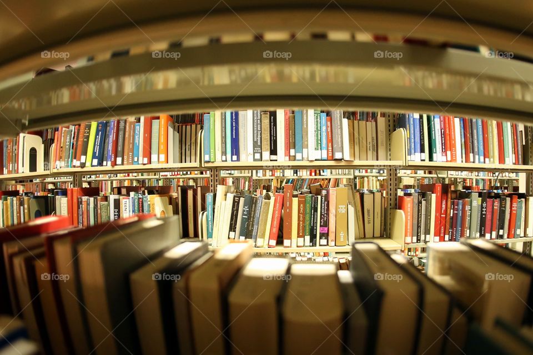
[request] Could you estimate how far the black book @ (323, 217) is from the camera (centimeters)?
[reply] 110 cm
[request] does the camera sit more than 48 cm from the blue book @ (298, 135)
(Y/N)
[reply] Y
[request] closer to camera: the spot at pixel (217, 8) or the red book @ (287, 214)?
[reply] the spot at pixel (217, 8)
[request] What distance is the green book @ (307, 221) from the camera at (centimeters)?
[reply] 110 cm
